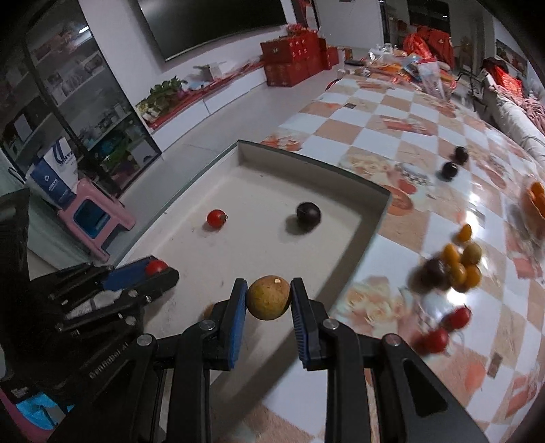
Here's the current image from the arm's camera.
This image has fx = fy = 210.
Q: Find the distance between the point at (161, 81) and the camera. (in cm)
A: 130.5 centimetres
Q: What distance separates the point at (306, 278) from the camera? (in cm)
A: 17.8 centimetres
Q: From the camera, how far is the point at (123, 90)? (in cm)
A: 94.8 centimetres
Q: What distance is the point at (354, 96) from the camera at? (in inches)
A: 14.1 inches
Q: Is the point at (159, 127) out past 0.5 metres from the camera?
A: Yes
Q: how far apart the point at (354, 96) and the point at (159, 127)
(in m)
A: 1.516 metres
